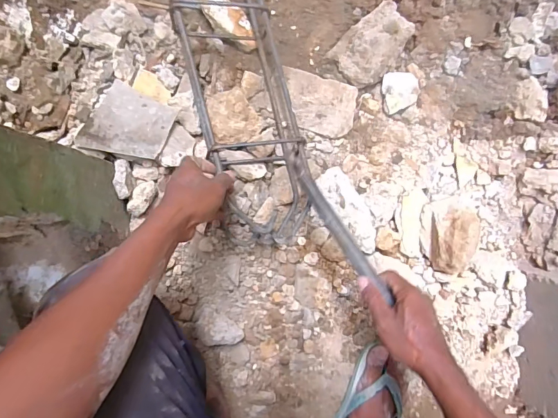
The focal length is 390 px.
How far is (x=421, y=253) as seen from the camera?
2.260 feet

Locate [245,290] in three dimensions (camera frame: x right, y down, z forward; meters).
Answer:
(-0.058, 0.140, 0.666)

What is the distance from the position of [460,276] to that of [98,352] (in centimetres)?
59.0

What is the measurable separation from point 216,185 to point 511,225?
0.533 meters

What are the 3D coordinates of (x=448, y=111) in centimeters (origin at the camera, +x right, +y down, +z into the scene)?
(28.2, -16.3, 64.7)

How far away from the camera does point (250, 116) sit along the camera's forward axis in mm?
634

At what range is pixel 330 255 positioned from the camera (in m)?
0.685

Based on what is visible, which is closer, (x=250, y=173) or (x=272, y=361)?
(x=250, y=173)

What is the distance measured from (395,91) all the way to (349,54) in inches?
3.80

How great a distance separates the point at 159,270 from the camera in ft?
1.288

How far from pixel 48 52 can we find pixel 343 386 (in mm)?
794

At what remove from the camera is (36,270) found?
2.234 ft

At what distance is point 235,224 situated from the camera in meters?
0.649

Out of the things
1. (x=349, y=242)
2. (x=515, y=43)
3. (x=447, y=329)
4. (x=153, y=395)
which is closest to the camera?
(x=153, y=395)

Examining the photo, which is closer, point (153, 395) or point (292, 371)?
point (153, 395)

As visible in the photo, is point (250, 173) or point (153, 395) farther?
point (250, 173)

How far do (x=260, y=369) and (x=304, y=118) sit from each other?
44.4 centimetres

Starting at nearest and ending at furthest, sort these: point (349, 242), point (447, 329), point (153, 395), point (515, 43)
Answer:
1. point (153, 395)
2. point (349, 242)
3. point (515, 43)
4. point (447, 329)

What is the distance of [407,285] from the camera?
47.7cm

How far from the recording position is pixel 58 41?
2.230 feet

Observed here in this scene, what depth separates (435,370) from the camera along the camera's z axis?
0.419m

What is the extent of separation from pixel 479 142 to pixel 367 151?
0.630 ft

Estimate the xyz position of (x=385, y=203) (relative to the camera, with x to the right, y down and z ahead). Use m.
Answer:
(0.183, -0.010, 0.666)
